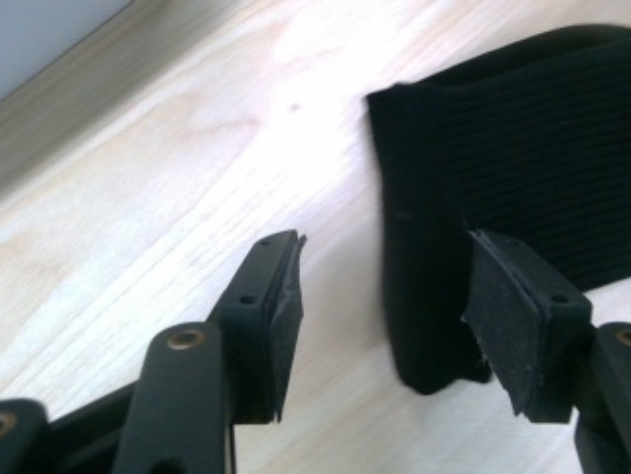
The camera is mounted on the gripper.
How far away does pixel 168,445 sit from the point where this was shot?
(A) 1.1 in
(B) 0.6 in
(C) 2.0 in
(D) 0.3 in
C
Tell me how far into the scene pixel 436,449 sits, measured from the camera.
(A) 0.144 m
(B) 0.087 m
A
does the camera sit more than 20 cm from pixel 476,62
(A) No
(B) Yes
A
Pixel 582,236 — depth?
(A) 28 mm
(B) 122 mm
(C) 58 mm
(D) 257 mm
B
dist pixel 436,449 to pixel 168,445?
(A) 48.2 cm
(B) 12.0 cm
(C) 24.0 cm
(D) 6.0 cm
B
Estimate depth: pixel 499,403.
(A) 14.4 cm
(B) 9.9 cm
A
